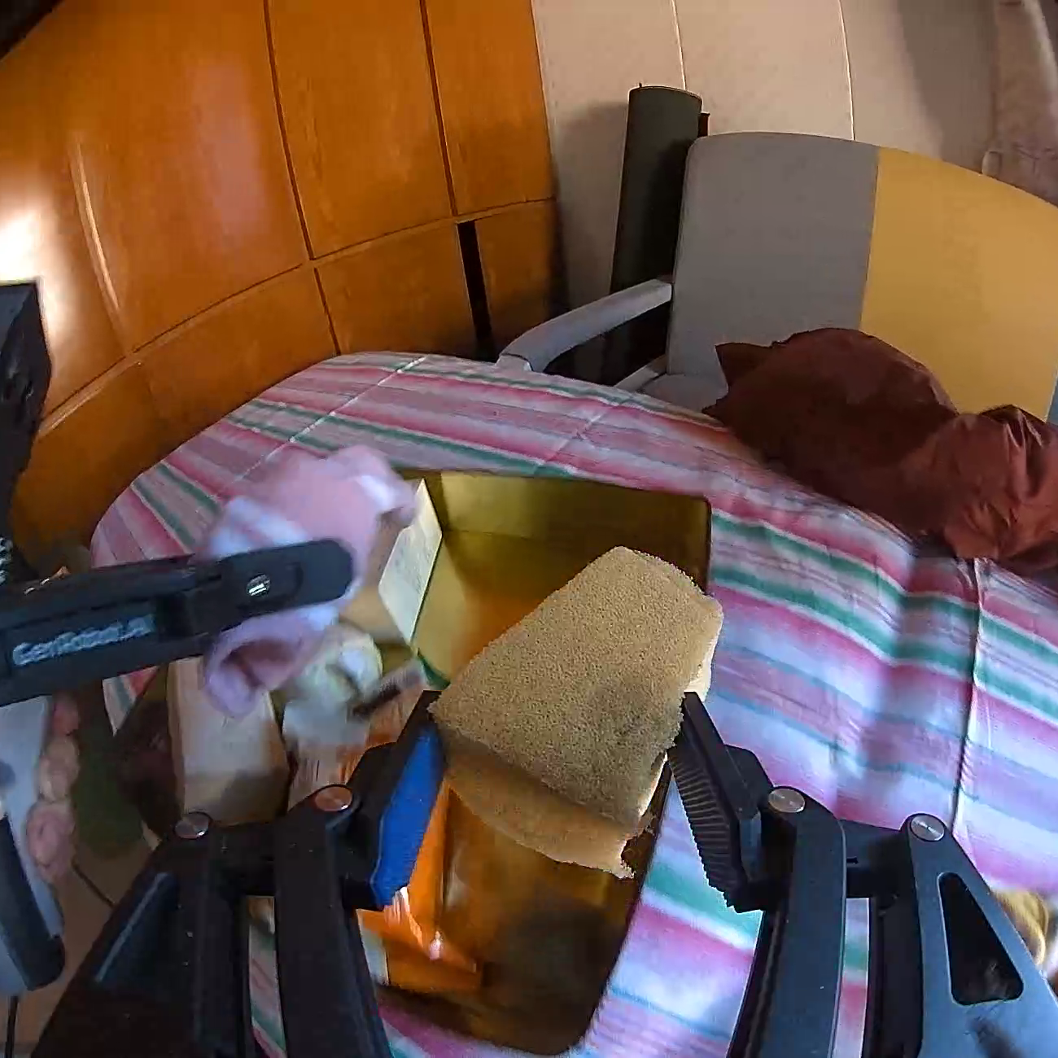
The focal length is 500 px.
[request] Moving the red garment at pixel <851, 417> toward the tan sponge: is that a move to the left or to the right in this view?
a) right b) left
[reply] b
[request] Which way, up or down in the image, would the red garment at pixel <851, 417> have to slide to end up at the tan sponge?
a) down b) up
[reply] a
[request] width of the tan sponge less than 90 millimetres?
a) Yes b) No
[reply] a
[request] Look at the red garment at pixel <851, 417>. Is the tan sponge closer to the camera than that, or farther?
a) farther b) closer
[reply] b
